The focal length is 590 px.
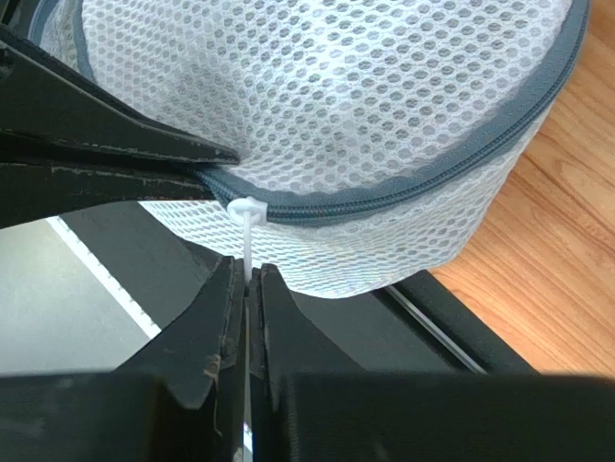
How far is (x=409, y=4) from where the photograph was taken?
0.15 metres

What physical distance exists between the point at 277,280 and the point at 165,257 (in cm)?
24.2

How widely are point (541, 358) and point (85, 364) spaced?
287 mm

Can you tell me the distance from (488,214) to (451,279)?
3.5 cm

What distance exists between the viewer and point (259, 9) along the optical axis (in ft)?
0.52

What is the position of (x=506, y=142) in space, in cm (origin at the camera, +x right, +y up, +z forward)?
(4.8, 2.2, 15.0)

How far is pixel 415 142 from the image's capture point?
5.88 inches

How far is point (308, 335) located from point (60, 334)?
14.15 inches

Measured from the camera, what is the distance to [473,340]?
11.38 inches

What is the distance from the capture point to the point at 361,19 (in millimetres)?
151

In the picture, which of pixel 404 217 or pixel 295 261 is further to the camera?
pixel 295 261

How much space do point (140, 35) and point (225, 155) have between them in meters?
0.05

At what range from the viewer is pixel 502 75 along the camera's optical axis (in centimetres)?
14.7

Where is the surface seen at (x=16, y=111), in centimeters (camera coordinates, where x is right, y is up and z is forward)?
(-5.5, 2.2, 10.5)

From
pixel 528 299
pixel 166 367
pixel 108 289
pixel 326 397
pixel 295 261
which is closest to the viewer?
pixel 326 397

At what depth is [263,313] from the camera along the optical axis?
0.340 ft

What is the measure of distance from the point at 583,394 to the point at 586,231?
9.56 inches

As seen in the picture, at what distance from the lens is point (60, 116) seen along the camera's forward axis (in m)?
0.11

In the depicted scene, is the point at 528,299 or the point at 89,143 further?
the point at 528,299

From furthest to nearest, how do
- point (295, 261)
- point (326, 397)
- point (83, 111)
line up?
point (295, 261) → point (83, 111) → point (326, 397)

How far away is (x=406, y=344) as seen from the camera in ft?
0.98

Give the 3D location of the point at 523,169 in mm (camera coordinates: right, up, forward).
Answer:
(92, 27, 263)

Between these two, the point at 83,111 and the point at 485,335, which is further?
the point at 485,335
